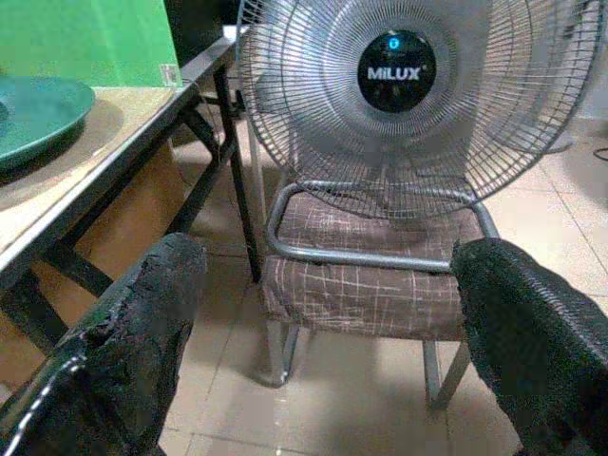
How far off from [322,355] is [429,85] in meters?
0.635

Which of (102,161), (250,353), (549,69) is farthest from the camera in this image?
(250,353)

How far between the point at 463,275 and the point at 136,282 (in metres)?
0.074

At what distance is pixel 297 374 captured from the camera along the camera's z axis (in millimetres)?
842

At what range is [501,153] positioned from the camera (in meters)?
0.450

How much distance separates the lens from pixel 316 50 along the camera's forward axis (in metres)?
0.462

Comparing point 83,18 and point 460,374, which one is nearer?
point 83,18

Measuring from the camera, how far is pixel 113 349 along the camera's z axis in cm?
6.1

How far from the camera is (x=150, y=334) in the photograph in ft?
0.226

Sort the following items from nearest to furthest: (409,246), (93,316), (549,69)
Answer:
(93,316)
(549,69)
(409,246)

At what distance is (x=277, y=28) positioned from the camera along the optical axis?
1.506 ft

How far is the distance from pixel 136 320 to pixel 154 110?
1.322ft

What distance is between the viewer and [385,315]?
0.550m

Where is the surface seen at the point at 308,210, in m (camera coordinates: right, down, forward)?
(0.006, -0.024, 0.675)

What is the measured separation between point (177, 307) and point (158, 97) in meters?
0.426

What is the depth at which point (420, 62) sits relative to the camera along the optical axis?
1.406ft

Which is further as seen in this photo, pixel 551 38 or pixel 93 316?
pixel 551 38

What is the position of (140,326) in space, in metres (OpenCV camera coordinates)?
(-0.029, 0.018, 0.067)

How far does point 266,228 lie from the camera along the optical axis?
0.644 meters

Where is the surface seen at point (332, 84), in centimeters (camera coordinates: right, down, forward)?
(3.5, -17.4, 47.6)

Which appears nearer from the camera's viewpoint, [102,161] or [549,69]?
[102,161]

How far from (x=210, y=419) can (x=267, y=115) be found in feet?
2.062

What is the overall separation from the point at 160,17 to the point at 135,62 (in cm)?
6.7
